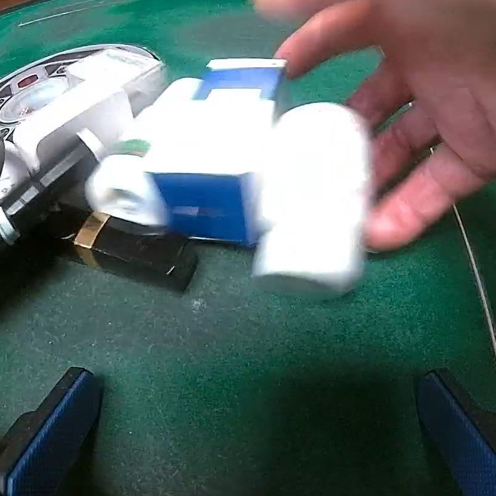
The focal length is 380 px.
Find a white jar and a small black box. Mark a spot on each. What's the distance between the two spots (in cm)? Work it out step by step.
White jar: pixel (316, 203), depth ≈ 11.5 cm
Small black box: pixel (137, 249), depth ≈ 12.6 cm
Offset across the image ≈ 6.1 cm
Depth offset = 12.6 - 11.5 = 1.1 cm
Straight-line distance = sqrt(offset across the image^2 + depth offset^2) = sqrt(6.1^2 + 1.1^2) = 6.2 cm
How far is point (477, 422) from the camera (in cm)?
7.6
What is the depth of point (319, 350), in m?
0.122
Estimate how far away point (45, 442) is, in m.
0.075
